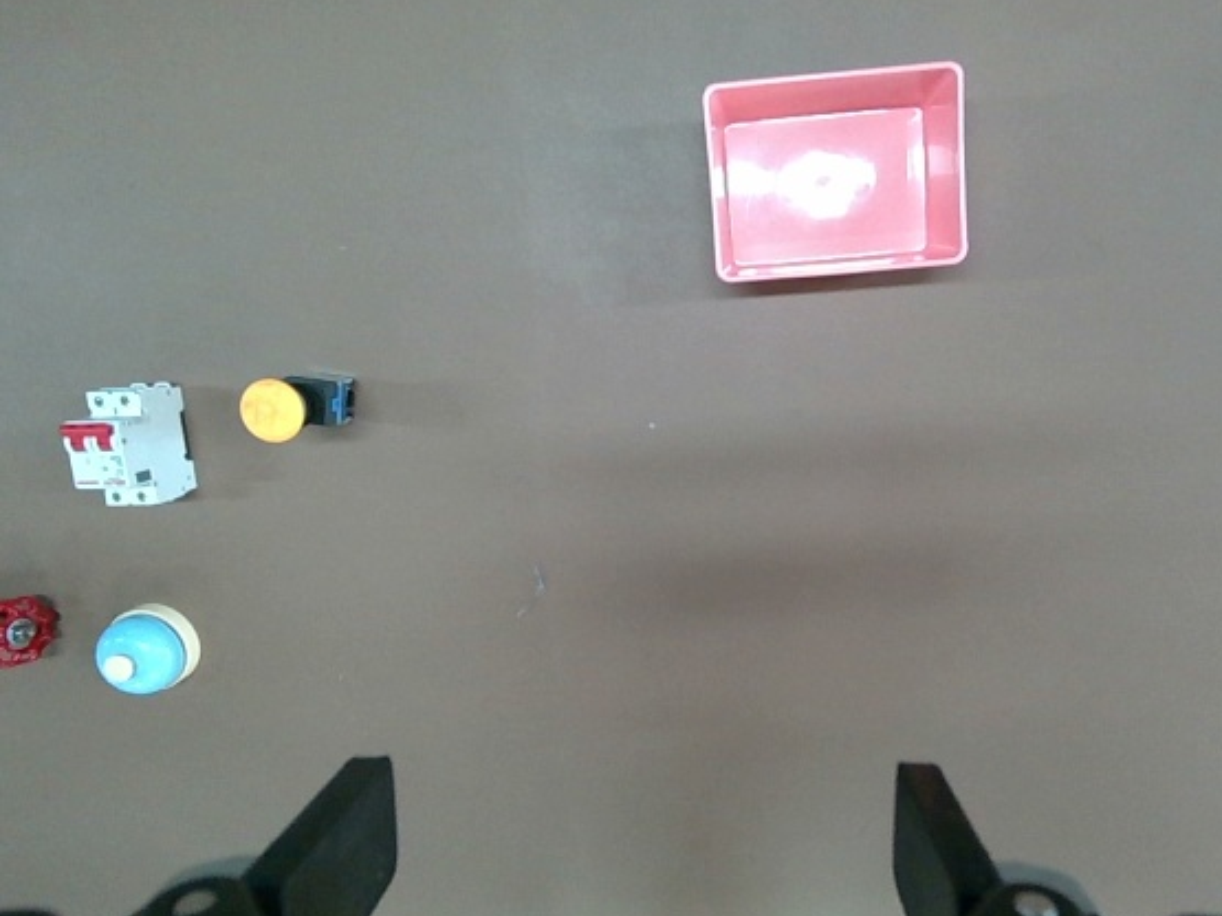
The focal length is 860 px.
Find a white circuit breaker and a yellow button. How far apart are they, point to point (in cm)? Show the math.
White circuit breaker: pixel (128, 454), depth ≈ 54.4 cm
Yellow button: pixel (271, 406), depth ≈ 51.4 cm
Gap in the image plane ≈ 11.3 cm
Depth gap = 54.4 − 51.4 = 3.0 cm
Straight-line distance = √(gap in the image plane² + depth gap²) = √(11.3² + 3.0²) = 11.7 cm
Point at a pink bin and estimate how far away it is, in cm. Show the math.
Position in the image: (833, 168)
Edges: (830, 73), (847, 271)
Span in the image = √((847 − 830)² + (271 − 73)²) = 199 px
Actual span ≈ 12.1 cm
Depth = focal length × actual span ÷ span in the image = 860 × 12.1 ÷ 199 = 52.3 cm
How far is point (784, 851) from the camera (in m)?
0.651
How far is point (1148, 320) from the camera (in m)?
0.559
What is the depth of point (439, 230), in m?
0.564
